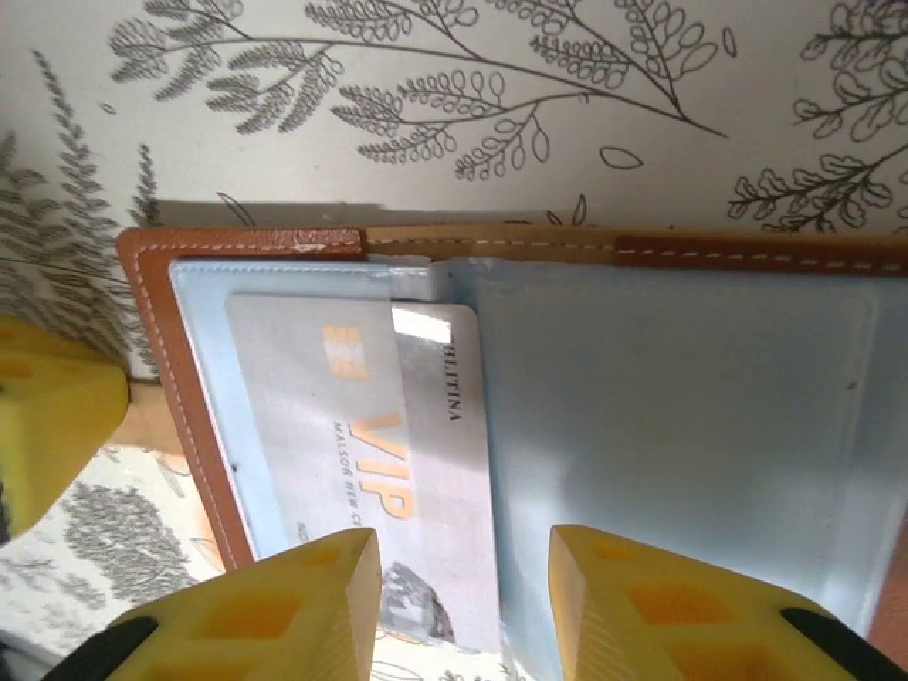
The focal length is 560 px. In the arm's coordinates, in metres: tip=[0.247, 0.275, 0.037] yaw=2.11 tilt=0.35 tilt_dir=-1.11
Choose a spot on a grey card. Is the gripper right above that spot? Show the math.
Grey card: at (362, 440)
Where the gripper would land: (497, 480)
Error right in the picture ≈ -0.029 m
Error up in the picture ≈ 0.004 m
Picture right, in the arm's axes = (cos(yaw), sin(yaw)) = (cos(2.11), sin(2.11)) = (-0.513, 0.858)
Picture up, in the arm's axes = (-sin(yaw), cos(yaw)) = (-0.858, -0.513)
Move = error right * picture right + error up * picture up = -0.029 * (-0.513, 0.858) + 0.004 * (-0.858, -0.513) = (0.011, -0.027) m
Goal = tip + move = (0.247, 0.275) + (0.011, -0.027) = (0.258, 0.248) m
Length of the move = sqrt(0.011^2 + (-0.027)^2) = 0.029 m
Lined up (within 0.02 m)? 0.029 >= 0.02, so no
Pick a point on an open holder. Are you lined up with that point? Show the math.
Open holder: at (681, 412)
Where the gripper would land: (497, 480)
Error right in the picture ≈ 0.032 m
Error up in the picture ≈ 0.020 m
Picture right, in the arm's axes = (cos(yaw), sin(yaw)) = (cos(2.11), sin(2.11)) = (-0.513, 0.858)
Picture up, in the arm's axes = (-sin(yaw), cos(yaw)) = (-0.858, -0.513)
Move = error right * picture right + error up * picture up = 0.032 * (-0.513, 0.858) + 0.020 * (-0.858, -0.513) = (-0.034, 0.017) m
Goal = tip + move = (0.247, 0.275) + (-0.034, 0.017) = (0.213, 0.292) m
Length of the move = sqrt((-0.034)^2 + 0.017^2) = 0.038 m
Lined up (within 0.02 m)? 0.038 >= 0.02, so no
